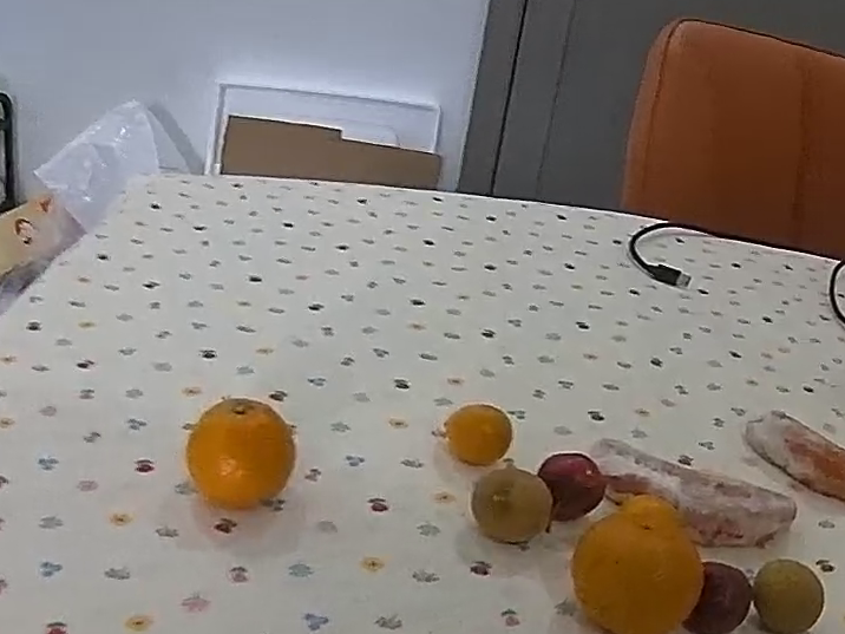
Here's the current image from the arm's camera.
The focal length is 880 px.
the depth at the orange located at (241, 450)? A rough figure will do.
Roughly 29 cm

So how far is the orange located at (241, 450) from the red fruit located at (575, 482)? A rough figure will do.
Roughly 12 cm

If I'm looking through this camera, how far away is the red fruit located at (575, 482)? A rough figure will do.
Roughly 32 cm

For a two-finger grasp, how wide is the orange located at (241, 450)? A rough figure will do.
Roughly 4 cm

